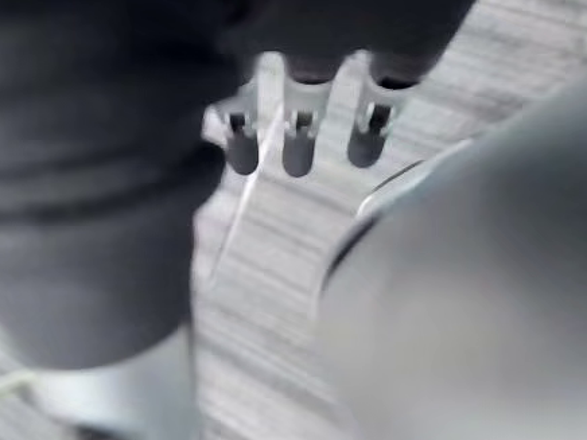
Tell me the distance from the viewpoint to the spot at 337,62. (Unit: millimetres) about 84mm
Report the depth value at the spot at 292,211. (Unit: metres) about 0.66m
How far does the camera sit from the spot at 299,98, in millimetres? about 133mm
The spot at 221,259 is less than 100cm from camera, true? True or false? true
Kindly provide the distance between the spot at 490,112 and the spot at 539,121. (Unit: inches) about 20in
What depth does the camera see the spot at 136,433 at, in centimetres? about 7cm
